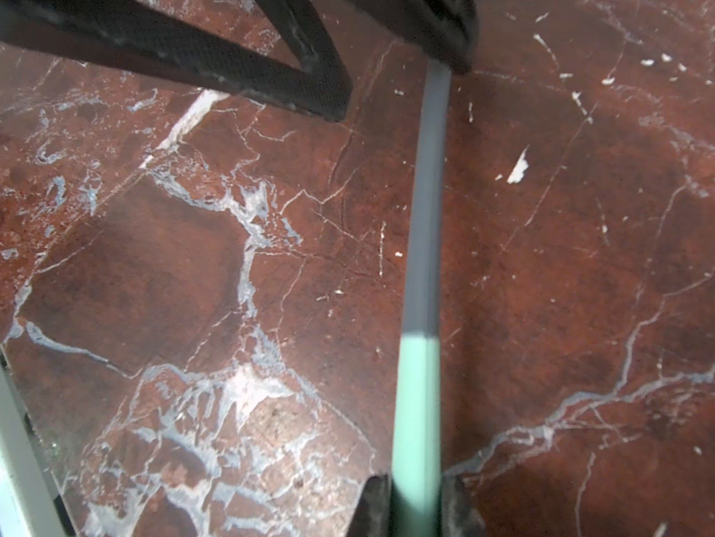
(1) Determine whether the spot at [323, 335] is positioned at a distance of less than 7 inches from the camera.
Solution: yes
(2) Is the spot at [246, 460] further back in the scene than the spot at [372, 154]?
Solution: no
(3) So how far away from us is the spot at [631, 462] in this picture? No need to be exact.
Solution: about 4 inches
